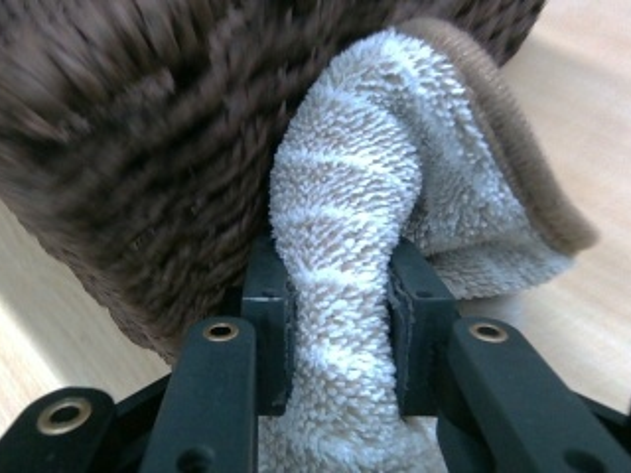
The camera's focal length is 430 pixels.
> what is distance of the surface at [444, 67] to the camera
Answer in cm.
8.2
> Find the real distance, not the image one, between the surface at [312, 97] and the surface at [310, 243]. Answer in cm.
3.0
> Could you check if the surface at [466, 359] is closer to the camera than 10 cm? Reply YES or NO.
YES
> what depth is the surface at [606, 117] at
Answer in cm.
21.3
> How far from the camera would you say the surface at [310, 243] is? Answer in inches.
3.3
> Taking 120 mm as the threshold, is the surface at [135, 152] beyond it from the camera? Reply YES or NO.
NO
